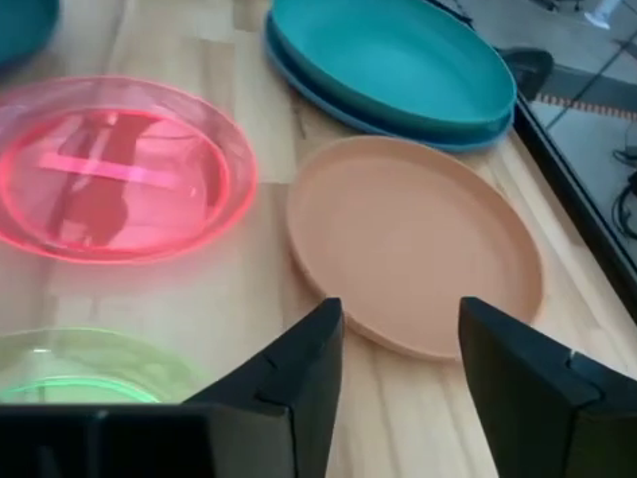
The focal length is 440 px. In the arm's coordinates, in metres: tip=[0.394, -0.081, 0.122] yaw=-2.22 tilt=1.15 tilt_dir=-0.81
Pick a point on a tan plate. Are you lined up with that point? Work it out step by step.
Tan plate: pixel (412, 240)
Where the gripper would land if lowered vertically: (296, 466)
Error right in the image ≈ 0.066 m
Error up in the image ≈ 0.155 m
Image right, in the arm's axes = (cos(yaw), sin(yaw)) = (cos(-2.22), sin(-2.22)) = (-0.605, -0.797)
Image up, in the arm's axes = (-sin(yaw), cos(yaw)) = (0.797, -0.605)
Move = error right * image right + error up * image up = 0.066 * (-0.605, -0.797) + 0.155 * (0.797, -0.605) = (0.084, -0.146) m
New position = tip + move = (0.394, -0.081) + (0.084, -0.146) = (0.478, -0.227) m
Length of the move = sqrt(0.084^2 + (-0.146)^2) = 0.168 m
Lined up (within 0.02 m)? 0.168 >= 0.02, so no
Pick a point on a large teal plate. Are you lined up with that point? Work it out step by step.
Large teal plate: pixel (397, 59)
Where the gripper would land if lowered vertically: (296, 466)
Error right in the image ≈ 0.059 m
Error up in the image ≈ 0.401 m
Image right, in the arm's axes = (cos(yaw), sin(yaw)) = (cos(-2.22), sin(-2.22)) = (-0.605, -0.797)
Image up, in the arm's axes = (-sin(yaw), cos(yaw)) = (0.797, -0.605)
Move = error right * image right + error up * image up = 0.059 * (-0.605, -0.797) + 0.401 * (0.797, -0.605) = (0.284, -0.290) m
New position = tip + move = (0.394, -0.081) + (0.284, -0.290) = (0.678, -0.371) m
Length of the move = sqrt(0.284^2 + (-0.290)^2) = 0.406 m
Lined up (within 0.02 m)? 0.406 >= 0.02, so no
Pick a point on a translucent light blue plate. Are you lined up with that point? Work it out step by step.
Translucent light blue plate: pixel (454, 143)
Where the gripper would land if lowered vertically: (296, 466)
Error right in the image ≈ 0.104 m
Error up in the image ≈ 0.263 m
Image right, in the arm's axes = (cos(yaw), sin(yaw)) = (cos(-2.22), sin(-2.22)) = (-0.605, -0.797)
Image up, in the arm's axes = (-sin(yaw), cos(yaw)) = (0.797, -0.605)
Move = error right * image right + error up * image up = 0.104 * (-0.605, -0.797) + 0.263 * (0.797, -0.605) = (0.147, -0.242) m
New position = tip + move = (0.394, -0.081) + (0.147, -0.242) = (0.541, -0.323) m
Length of the move = sqrt(0.147^2 + (-0.242)^2) = 0.283 m
Lined up (within 0.02 m)? 0.283 >= 0.02, so no
